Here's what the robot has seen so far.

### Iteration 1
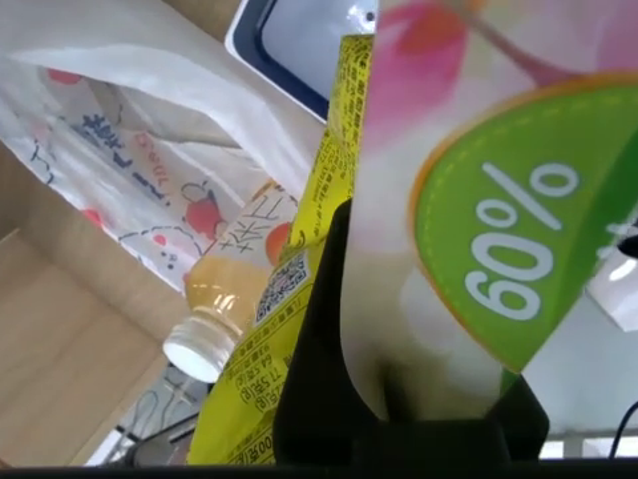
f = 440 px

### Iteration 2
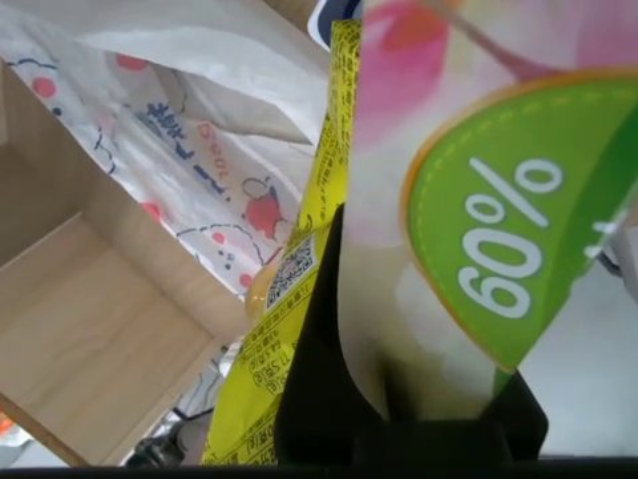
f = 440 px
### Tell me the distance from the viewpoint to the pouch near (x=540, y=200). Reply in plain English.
2.0 inches from the camera.

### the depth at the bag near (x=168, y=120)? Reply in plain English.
Looks like 13.9 inches.

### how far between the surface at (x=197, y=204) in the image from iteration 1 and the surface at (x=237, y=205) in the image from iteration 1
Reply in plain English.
Around 1.7 inches.

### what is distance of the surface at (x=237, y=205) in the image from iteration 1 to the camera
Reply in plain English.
Its depth is about 15.0 inches.

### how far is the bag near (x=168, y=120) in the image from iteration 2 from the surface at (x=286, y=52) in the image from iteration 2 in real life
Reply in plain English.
6.0 inches or so.

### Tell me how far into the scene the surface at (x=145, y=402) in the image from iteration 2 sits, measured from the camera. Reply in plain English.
The depth is 26.2 inches.

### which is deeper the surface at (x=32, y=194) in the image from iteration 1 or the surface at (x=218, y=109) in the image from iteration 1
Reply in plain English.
Farther: the surface at (x=32, y=194) in the image from iteration 1

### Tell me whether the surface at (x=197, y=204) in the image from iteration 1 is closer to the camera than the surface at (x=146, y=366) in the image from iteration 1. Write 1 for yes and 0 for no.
1

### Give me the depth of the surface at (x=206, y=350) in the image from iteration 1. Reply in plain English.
Looks like 9.8 inches.

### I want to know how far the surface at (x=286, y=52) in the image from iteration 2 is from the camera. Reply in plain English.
9.5 inches.

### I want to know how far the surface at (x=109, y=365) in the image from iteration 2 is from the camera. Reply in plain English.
Maybe 25.6 inches.

